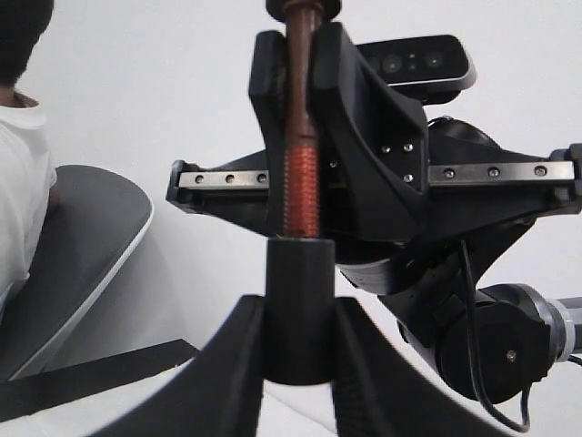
> What distance separates the bolt from the camera?
A: 0.24 m B: 0.11 m
B: 0.11 m
> In the real world, how long is the black sleeve?
A: 0.03 m B: 0.01 m C: 0.02 m D: 0.07 m
A: 0.03 m
> Test: the black sleeve width greater than 0.03 m?
A: No B: Yes
A: No
